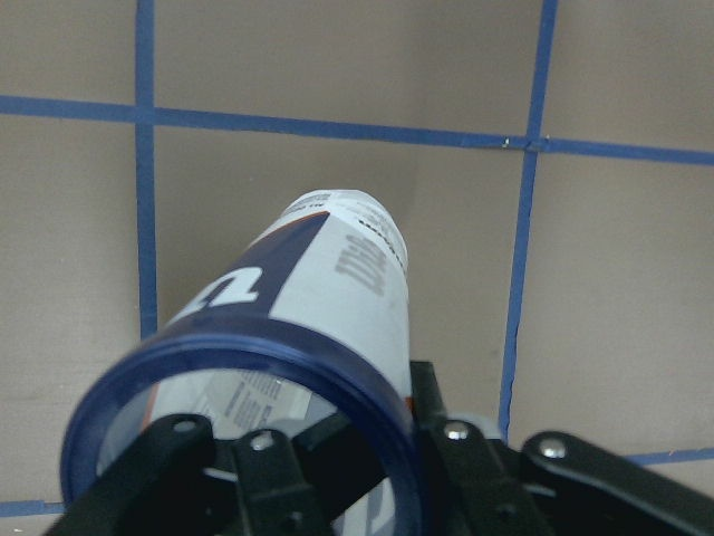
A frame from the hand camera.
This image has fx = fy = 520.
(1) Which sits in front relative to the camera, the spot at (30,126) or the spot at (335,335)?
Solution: the spot at (335,335)
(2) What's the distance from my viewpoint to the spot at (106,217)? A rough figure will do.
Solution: 301 mm
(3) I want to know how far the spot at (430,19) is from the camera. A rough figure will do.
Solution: 321 mm
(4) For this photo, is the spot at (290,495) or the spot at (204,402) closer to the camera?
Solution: the spot at (290,495)
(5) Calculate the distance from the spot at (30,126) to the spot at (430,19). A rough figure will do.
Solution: 238 mm
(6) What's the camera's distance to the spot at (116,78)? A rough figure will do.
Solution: 290 mm
